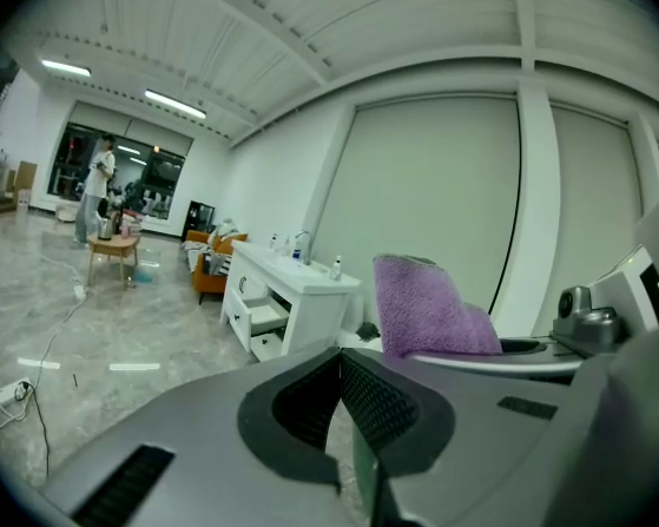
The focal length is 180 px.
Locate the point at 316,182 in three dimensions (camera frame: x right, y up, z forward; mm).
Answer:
(-127, 765, 1585)

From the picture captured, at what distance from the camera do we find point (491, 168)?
826 mm

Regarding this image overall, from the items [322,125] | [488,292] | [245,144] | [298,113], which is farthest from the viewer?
[245,144]

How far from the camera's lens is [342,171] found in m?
1.622

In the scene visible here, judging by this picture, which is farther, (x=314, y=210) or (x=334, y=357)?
(x=314, y=210)

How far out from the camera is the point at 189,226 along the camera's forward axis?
3.625m

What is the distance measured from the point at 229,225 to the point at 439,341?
2.947 m

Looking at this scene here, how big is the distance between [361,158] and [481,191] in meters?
1.055

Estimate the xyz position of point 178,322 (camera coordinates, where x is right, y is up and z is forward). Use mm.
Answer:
(-1293, -504, 1244)

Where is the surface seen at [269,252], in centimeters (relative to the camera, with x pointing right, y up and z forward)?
(-52.5, 9.2, 152.0)

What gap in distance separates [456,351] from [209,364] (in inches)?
56.01

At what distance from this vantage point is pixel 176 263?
2.379 m

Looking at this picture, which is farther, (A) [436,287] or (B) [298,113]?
(B) [298,113]

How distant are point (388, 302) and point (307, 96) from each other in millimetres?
2675

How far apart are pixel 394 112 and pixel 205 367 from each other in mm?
2568

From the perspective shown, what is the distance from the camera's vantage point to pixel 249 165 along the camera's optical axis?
2.835m

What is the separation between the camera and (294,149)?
1953 mm

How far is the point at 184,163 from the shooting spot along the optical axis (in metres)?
3.320

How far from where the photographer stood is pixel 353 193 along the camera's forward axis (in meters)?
1.507

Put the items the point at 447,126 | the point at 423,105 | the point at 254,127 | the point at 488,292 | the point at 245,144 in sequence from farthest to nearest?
the point at 245,144
the point at 254,127
the point at 423,105
the point at 447,126
the point at 488,292

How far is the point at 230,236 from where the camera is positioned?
230.2 centimetres

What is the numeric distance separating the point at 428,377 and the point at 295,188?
6.437 feet
